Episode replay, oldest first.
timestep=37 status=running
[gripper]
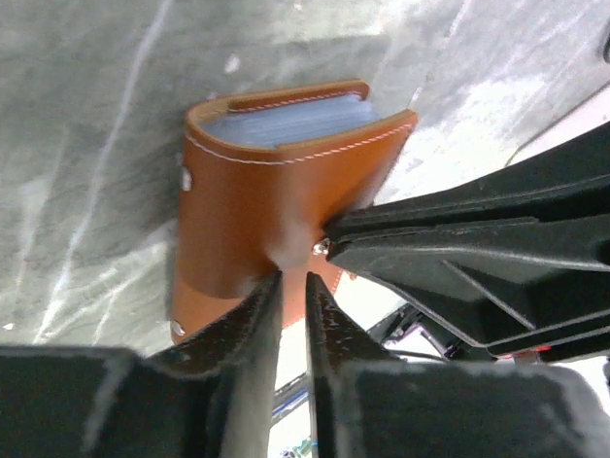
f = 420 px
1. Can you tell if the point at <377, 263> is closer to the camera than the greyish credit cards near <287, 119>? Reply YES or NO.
NO
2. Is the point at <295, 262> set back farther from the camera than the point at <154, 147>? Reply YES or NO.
YES
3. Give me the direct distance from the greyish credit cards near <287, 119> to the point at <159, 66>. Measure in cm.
3.8
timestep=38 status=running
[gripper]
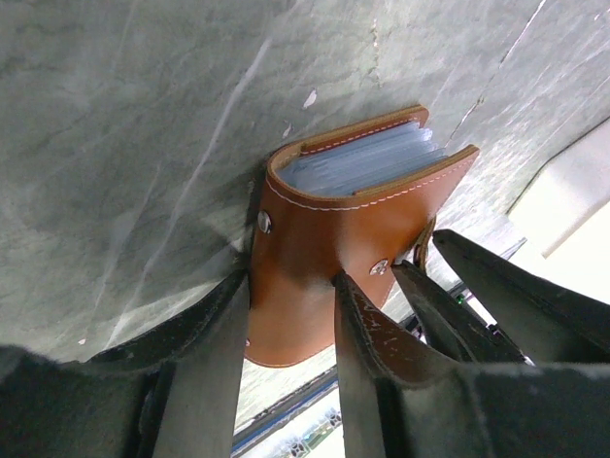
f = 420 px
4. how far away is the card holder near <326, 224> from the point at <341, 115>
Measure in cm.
3.3
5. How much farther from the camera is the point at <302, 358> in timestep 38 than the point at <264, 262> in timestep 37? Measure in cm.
4.6
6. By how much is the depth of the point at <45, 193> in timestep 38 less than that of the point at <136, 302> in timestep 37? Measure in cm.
7.0
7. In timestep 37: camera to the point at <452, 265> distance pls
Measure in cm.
13.2
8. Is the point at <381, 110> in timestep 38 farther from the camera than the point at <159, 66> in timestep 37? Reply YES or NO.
YES
